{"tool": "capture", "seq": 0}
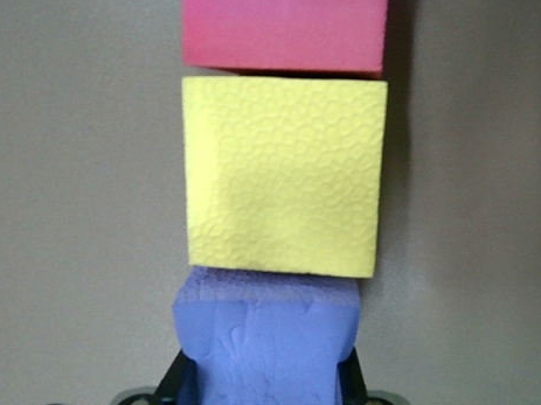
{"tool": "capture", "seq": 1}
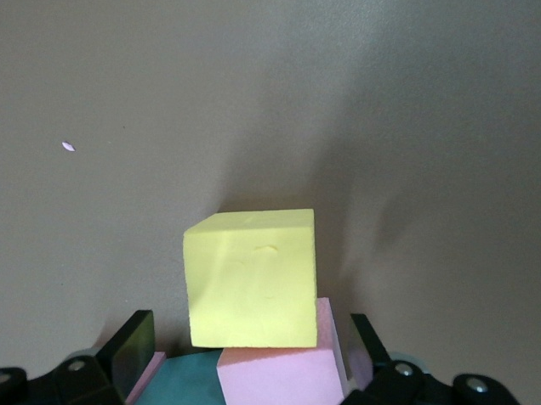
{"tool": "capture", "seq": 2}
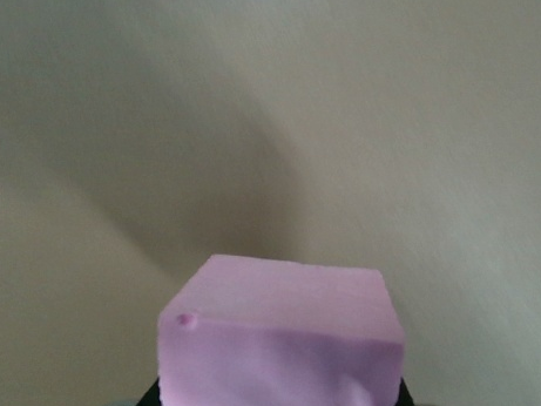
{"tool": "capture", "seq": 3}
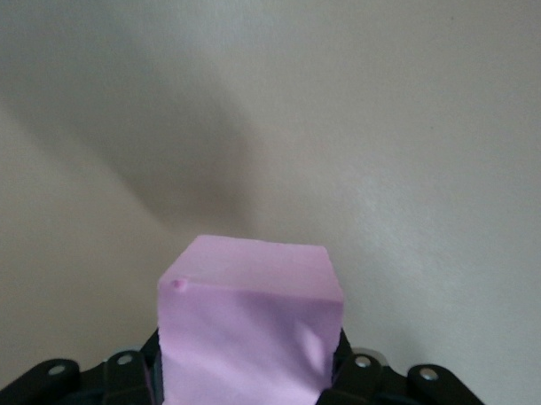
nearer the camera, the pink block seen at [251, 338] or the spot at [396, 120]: the pink block seen at [251, 338]
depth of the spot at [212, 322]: 11.3 cm
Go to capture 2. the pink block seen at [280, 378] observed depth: 11.2 cm
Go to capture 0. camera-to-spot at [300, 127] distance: 13.1 cm
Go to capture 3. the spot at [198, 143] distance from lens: 24.7 cm
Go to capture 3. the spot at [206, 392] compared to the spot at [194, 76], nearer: the spot at [206, 392]
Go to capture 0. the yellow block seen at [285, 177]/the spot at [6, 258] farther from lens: the spot at [6, 258]
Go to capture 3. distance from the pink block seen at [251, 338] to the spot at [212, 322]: 1.4 cm
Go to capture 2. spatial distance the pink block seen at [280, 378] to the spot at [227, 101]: 14.8 cm
